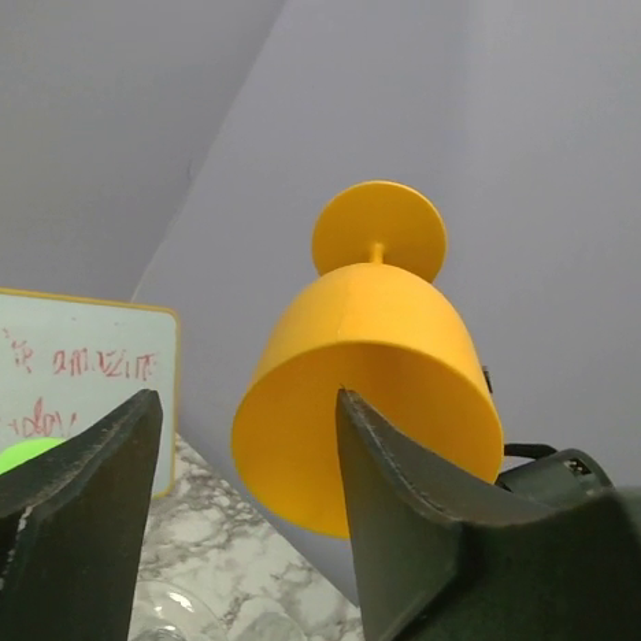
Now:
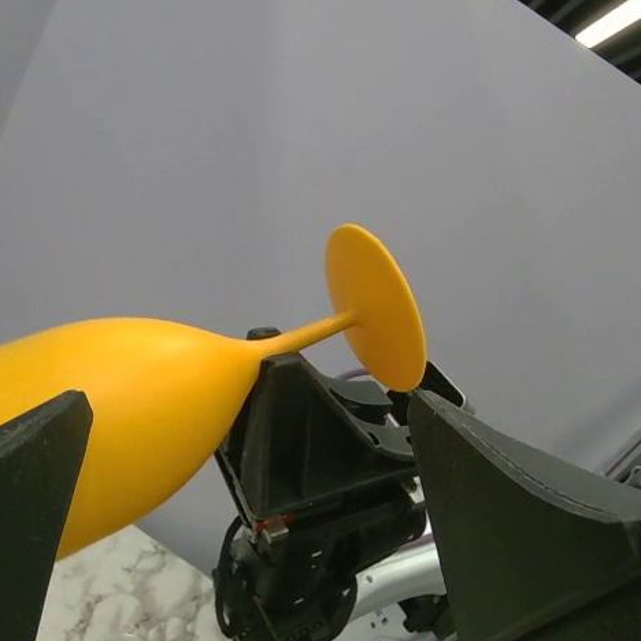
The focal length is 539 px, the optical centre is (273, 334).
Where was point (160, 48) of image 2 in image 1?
[354, 74]
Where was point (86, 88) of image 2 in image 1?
[283, 114]
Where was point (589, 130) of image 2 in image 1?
out of view
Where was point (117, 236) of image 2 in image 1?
[296, 248]
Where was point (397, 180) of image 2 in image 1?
[595, 188]
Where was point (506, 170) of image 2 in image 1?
out of view
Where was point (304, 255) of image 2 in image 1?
[484, 268]
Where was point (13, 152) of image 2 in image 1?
[213, 174]
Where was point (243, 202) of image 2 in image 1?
hidden
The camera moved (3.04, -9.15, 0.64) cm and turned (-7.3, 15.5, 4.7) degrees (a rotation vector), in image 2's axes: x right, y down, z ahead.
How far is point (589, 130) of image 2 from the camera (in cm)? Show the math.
Match in image 1: out of view, so can't triangulate
Depth ≈ 65.6 cm
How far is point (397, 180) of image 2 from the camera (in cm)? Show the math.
Match in image 1: (595, 188)
Lens distortion: small
With the camera's turn undone = (595, 188) rotated by (7.3, -15.5, -4.7) degrees = (416, 113)
Parallax in y = 113 - 180 = -67 px
Pixels from centre = 113 - 334 = -221 px
Depth = (focal length · move down - pixels from centre · move ahead) / parallax = (539 · (-9.15) - (-221) · 0.64) / (-67) = (-4931.85 - (-141.44)) / (-67) = -4790.41 / (-67) = 71.5 cm
